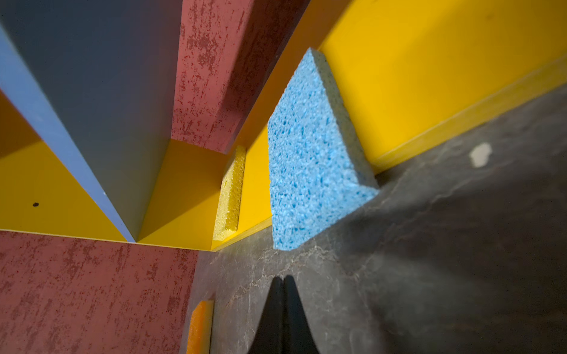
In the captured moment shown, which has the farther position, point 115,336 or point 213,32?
point 115,336

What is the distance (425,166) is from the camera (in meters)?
0.085

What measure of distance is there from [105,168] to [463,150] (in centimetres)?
18.9

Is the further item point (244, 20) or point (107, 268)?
point (107, 268)

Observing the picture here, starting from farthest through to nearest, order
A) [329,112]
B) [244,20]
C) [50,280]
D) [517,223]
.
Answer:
[50,280]
[244,20]
[329,112]
[517,223]

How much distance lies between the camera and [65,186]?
1.030 ft

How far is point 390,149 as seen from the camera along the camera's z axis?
88mm

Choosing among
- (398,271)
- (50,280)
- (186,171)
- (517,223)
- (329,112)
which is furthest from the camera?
(50,280)

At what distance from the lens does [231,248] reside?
304 mm

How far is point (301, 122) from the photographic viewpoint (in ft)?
0.441

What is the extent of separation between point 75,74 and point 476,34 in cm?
14.6

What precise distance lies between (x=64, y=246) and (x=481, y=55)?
2.608ft

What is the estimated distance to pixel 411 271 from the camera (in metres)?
0.081

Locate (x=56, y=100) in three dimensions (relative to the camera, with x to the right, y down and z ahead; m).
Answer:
(-0.081, -0.025, 0.069)

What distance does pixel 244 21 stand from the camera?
12.88 inches

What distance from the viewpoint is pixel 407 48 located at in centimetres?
9.1

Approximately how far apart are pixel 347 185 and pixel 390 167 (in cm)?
2.9

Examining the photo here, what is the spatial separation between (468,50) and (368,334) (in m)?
0.109

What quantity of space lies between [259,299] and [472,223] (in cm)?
17.5

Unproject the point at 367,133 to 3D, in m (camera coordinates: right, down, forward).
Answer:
(0.042, -0.020, 0.102)

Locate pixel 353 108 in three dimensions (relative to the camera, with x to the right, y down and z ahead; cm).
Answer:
(3.9, -3.6, 11.3)

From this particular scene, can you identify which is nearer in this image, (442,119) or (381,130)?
(442,119)

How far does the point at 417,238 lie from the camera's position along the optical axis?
8.2cm
